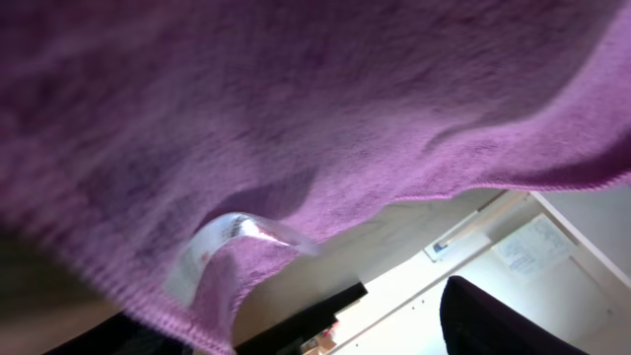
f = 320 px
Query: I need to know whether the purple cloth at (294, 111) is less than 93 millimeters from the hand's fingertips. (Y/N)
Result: Y
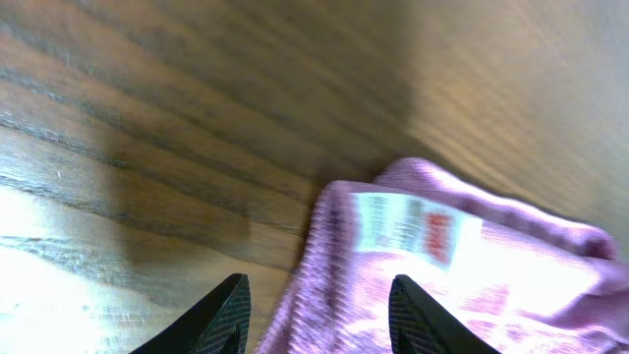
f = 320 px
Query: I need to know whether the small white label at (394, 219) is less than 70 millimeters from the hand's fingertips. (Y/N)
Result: Y
